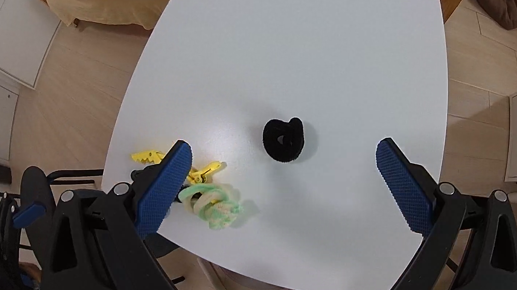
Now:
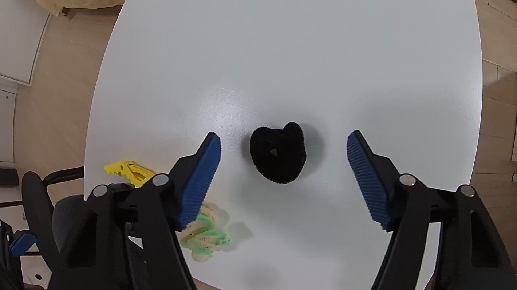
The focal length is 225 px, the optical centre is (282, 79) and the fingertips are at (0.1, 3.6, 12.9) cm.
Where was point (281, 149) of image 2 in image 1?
[286, 137]
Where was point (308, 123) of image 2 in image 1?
[307, 121]
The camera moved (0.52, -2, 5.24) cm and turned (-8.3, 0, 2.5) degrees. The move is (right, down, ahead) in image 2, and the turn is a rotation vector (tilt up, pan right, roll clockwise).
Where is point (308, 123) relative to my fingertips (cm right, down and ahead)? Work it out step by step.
Match in image 1: (307, 121)
Lens distortion: small
With the camera's turn undone = (307, 121) rotated by (8.3, 0, -2.5) degrees = (308, 87)
Disparity in y = 87 − 123 = -36 px
Pixels from centre = 87 − 79 = 8 px
Depth = (focal length × move down − pixels from centre × move ahead) / disparity = (225 × (-2) − 8 × 5.24) / (-36) = (-450 − 41.92) / (-36) = -491.92 / (-36) = 13.7 cm
Right of the camera = (x − centre x) × depth / focal length = (308 − 282) × 13.7 / 225 = 1.6 cm
Down from the camera = (y − centre y) × depth / focal length = (123 − 79) × 13.7 / 225 = 2.7 cm
From the fingertips = (right, down, depth) − fingertips = (1.6, 2.7, 13.7) − (0.1, 3.6, 12.9) = (1.5, -0.9, 0.8) cm
Would the fingertips close on that exact spot? maybe
